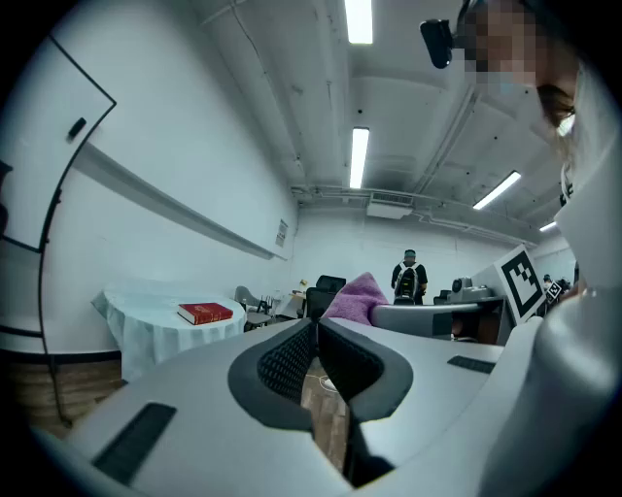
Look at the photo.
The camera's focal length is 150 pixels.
Compute the depth of pixel (227, 143) in camera coordinates. I need it in meters. Answer in JSON.

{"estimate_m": 1.33}

Tell me the distance between the camera and pixel (402, 135). I need it in meters. Answer in JSON.

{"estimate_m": 1.72}

How far away from the viewer does pixel (256, 255) sit? I need it in meters. Answer in JSON.

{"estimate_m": 2.50}

